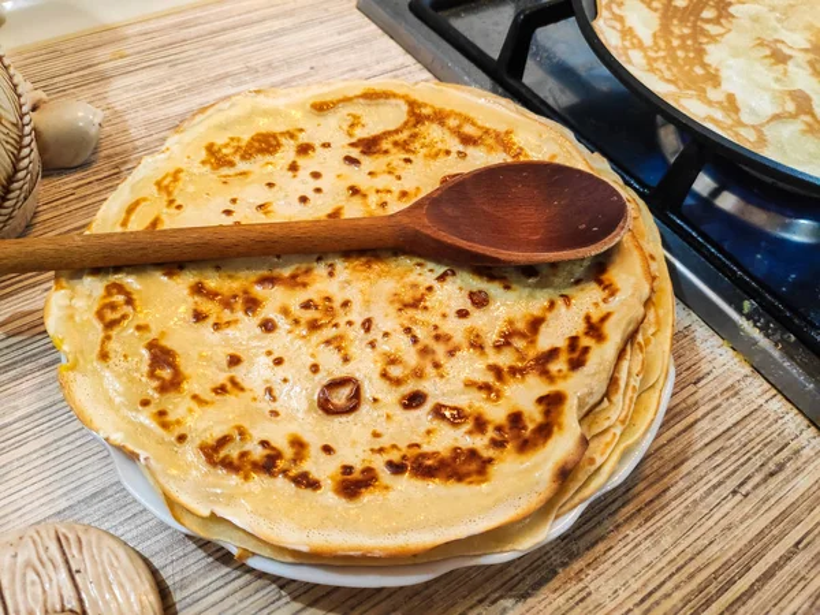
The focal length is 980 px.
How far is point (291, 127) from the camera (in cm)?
45.5
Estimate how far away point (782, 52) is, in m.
0.54
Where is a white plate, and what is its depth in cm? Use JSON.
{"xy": [383, 573], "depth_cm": 35.2}
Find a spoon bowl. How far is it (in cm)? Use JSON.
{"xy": [520, 213], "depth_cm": 41.7}
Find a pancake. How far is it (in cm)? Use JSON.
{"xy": [346, 334], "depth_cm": 39.5}
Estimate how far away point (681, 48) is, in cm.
53.7
